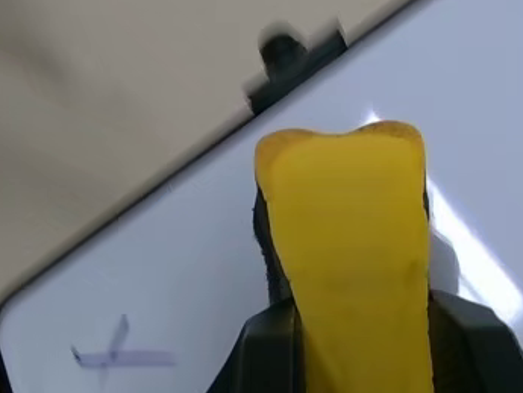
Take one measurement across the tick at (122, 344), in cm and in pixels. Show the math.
Physical size ≈ 1.4 cm
Endpoints: (121, 316), (124, 367)
Apparent size = √((124 - 121)² + (367 - 316)²) = 51 px
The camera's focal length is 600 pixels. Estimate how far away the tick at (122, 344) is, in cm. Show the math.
Distance from the camera = focal length × physical size / apparent size = 600 × 1.4 / 51 = 16.5 cm
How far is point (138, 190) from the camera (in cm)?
17.8
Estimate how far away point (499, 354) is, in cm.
7.5
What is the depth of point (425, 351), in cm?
9.2
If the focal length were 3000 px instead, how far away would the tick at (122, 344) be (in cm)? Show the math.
Distance from the camera = focal length × physical size / apparent size = 3000 × 1.4 / 51 = 82.4 cm
